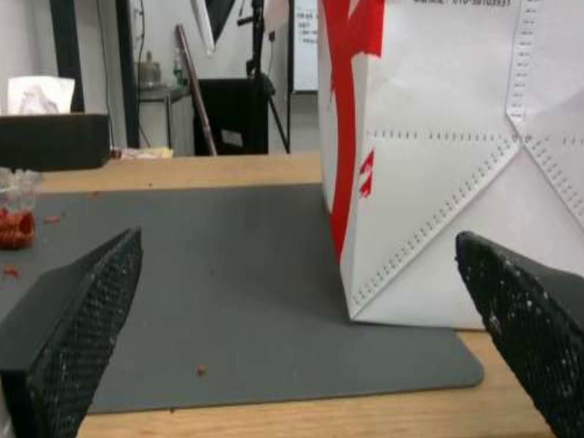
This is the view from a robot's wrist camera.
* **lens-to-spot at pixel (568, 130) distance:** 9.1 inches
* **the spot at pixel (40, 403) distance from viewpoint:** 2.8 inches
* **the spot at pixel (391, 108) depth value:** 8.8 inches
